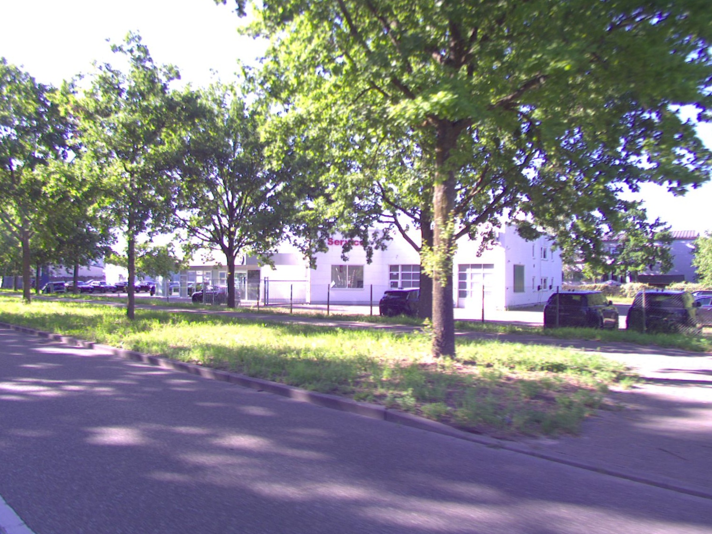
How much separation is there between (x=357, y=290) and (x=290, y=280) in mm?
7166

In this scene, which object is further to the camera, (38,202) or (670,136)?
(38,202)

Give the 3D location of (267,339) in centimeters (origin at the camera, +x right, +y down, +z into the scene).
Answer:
(-218, 174, 1148)

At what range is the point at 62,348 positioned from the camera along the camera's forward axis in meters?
10.5

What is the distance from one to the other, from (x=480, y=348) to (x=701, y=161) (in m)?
4.77

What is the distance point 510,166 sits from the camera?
1423 cm

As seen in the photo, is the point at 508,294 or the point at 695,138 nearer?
the point at 695,138

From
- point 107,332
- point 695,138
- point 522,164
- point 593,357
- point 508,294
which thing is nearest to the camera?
point 695,138

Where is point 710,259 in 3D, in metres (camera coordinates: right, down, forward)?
(35.31, -0.72, 48.39)

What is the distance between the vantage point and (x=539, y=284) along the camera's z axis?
42.7 meters

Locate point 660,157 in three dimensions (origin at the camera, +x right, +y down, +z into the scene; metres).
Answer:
(4.45, -1.55, 7.08)

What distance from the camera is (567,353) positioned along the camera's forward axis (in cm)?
873

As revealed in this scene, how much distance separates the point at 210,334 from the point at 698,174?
10.5 meters

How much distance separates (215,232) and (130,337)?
49.7 feet

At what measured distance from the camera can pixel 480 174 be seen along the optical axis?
52.4 feet

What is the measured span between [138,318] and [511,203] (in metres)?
13.6

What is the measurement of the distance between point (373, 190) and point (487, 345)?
6988 millimetres

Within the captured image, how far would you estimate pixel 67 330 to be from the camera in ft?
42.7

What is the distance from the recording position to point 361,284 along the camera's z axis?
4555 centimetres

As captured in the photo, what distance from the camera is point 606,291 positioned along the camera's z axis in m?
55.0

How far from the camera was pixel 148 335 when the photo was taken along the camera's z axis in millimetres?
12156

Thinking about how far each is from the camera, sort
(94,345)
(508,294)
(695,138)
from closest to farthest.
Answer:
(695,138) < (94,345) < (508,294)

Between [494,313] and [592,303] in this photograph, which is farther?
[494,313]
